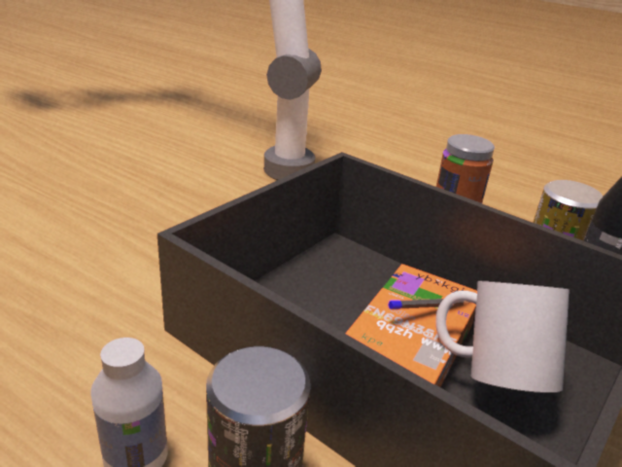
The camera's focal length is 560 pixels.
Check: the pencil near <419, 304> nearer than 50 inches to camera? Yes.
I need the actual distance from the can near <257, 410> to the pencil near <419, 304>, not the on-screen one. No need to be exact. Close to 10 inches.
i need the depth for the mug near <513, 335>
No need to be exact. 19 inches, roughly.
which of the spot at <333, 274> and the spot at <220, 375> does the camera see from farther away My answer is the spot at <333, 274>.
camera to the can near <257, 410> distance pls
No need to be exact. It's about 15 inches away.
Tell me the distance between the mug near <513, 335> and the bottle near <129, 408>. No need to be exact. The distance is about 13 inches.
